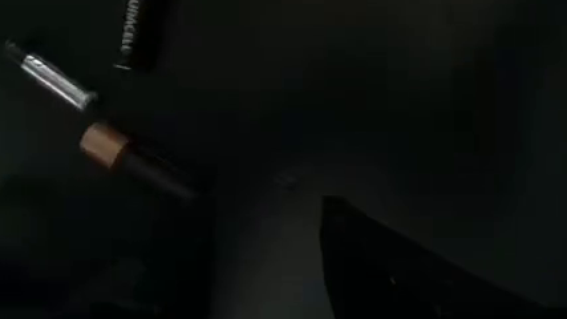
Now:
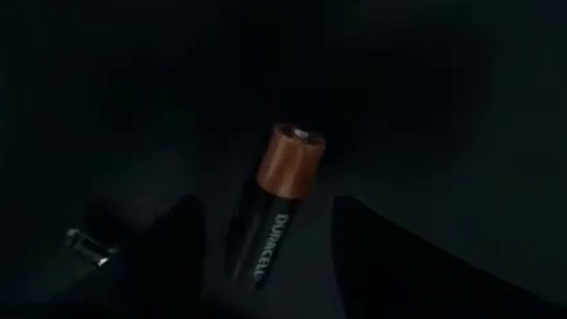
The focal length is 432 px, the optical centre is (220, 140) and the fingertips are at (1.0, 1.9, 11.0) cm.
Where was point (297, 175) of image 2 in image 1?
out of view
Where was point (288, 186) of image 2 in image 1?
out of view
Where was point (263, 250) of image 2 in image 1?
[125, 25]
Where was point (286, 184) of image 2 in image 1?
out of view
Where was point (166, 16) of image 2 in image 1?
out of view
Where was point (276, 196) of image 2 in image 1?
out of view
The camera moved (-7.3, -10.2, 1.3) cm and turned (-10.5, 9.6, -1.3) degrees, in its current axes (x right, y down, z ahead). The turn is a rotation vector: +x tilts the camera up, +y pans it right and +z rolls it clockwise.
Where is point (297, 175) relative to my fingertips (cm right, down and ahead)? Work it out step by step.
Same point in image 1: out of view, so can't triangulate
Depth by eye ≈ 10.6 cm
Right of the camera = (x - centre x) * depth / focal length = (297 - 220) * 10.6 / 432 = 1.9 cm
Down from the camera = (y - centre y) * depth / focal length = (175 - 140) * 10.6 / 432 = 0.9 cm
Offset = (right, down, depth) - fingertips = (1.9, 0.9, 10.6) - (1.0, 1.9, 11.0) = (0.9, -1.0, -0.4) cm
Would the fingertips close on that exact spot? maybe
